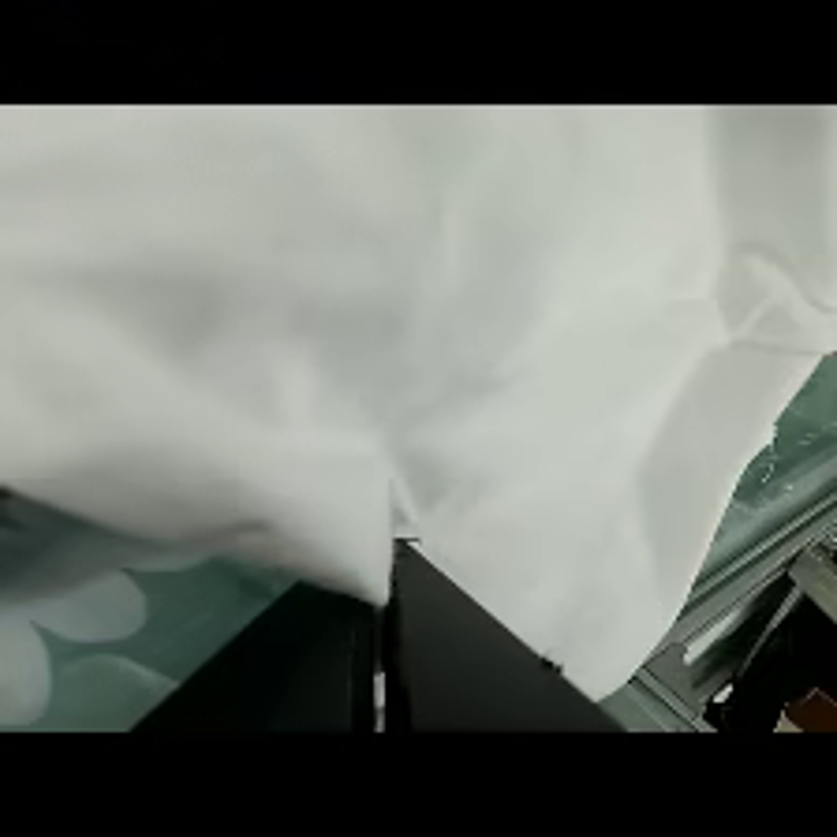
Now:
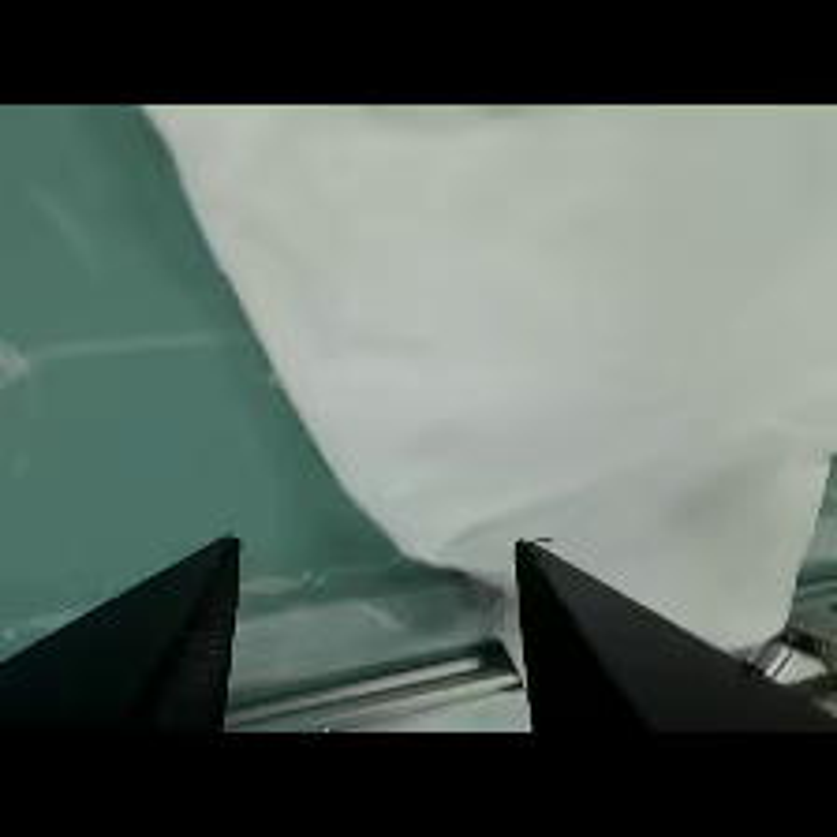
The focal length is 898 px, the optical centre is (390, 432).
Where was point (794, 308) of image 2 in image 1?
[568, 324]
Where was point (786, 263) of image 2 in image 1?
[555, 256]
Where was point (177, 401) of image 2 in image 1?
out of view
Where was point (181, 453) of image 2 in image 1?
out of view
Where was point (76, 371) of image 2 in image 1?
out of view
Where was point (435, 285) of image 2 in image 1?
out of view
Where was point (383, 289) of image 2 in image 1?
out of view
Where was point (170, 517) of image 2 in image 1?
out of view
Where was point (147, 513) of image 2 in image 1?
out of view
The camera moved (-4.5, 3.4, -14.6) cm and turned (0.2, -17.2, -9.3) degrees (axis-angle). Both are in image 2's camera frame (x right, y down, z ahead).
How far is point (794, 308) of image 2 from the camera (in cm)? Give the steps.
Same point in image 1: (568, 324)
Lens distortion: small
Without the rotation = (568, 324) rotated by (-0.2, 17.2, 9.3) degrees = (892, 372)
Disparity in x = 892 - 794 = 98 px
Pixels from centre = 892 - 390 = 502 px
Depth = (focal length * move right - pixels from centre * move ahead) / disparity = (898 * (-4.5) - 502 * (-14.6)) / 98 = (-4041 - (-7329.2)) / 98 = 3288.2 / 98 = 33.6 cm
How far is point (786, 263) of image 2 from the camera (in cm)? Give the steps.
Same point in image 1: (555, 256)
Lens distortion: small
Without the rotation = (555, 256) rotated by (-0.2, 17.2, 9.3) degrees = (889, 295)
Disparity in x = 889 - 786 = 103 px
Pixels from centre = 889 - 390 = 499 px
Depth = (focal length * move right - pixels from centre * move ahead) / disparity = (898 * (-4.5) - 499 * (-14.6)) / 103 = (-4041 - (-7285.4)) / 103 = 3244.4 / 103 = 31.5 cm
